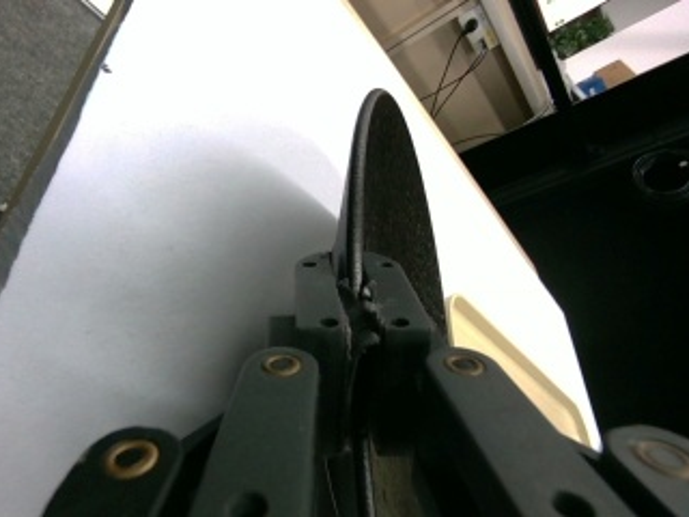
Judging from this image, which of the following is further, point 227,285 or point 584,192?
point 584,192

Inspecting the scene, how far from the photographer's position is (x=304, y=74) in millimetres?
280

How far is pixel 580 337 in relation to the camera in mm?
1334

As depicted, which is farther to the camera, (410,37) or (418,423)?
(410,37)

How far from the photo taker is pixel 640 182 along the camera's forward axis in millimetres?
1161

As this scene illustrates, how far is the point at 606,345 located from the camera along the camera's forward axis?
130.2 centimetres

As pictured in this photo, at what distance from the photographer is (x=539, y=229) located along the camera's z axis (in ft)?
4.776

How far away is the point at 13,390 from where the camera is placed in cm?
9.3

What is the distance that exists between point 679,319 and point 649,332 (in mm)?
74

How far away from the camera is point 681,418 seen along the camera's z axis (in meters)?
1.181

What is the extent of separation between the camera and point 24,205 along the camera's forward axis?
0.376 feet

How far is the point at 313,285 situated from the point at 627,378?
1.402m

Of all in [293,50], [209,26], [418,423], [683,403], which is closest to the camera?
[418,423]

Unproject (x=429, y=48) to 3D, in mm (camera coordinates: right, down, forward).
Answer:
(219, -548, 1240)

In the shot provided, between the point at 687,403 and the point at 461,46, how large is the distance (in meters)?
1.037

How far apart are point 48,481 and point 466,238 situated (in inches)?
15.33

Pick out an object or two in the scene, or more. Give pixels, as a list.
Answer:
- disc (392, 203)

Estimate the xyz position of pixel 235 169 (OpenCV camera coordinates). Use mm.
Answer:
(-45, -36, 188)
